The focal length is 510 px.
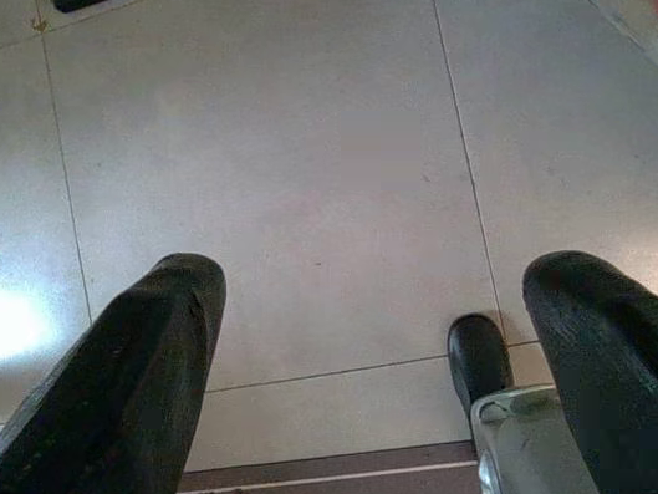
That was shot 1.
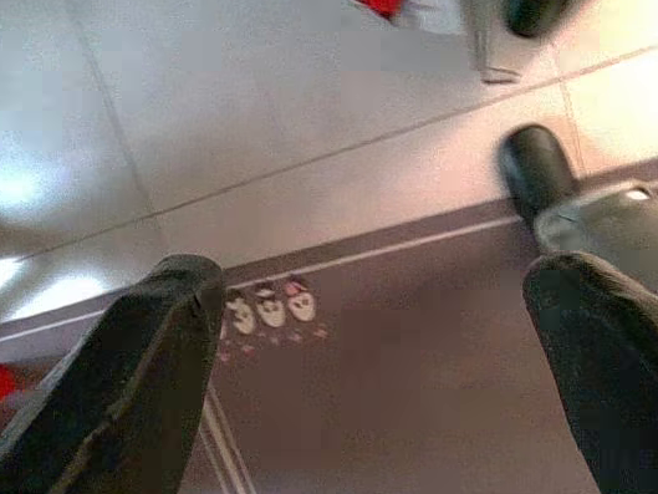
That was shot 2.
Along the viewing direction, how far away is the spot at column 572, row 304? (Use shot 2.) About 82 millimetres.
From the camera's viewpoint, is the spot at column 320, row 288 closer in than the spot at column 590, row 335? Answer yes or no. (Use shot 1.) no
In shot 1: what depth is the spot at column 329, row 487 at The depth is 655 millimetres.
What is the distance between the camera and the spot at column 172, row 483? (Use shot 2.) 74 millimetres from the camera.
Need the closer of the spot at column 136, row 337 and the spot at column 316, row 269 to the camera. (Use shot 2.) That would be the spot at column 136, row 337.
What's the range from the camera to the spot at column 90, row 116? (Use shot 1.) The depth is 702 millimetres.
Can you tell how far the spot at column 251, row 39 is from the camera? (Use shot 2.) Approximately 600 millimetres.
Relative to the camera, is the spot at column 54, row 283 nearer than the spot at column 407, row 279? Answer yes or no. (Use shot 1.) no
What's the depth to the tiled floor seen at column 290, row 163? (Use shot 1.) Depth: 644 millimetres.
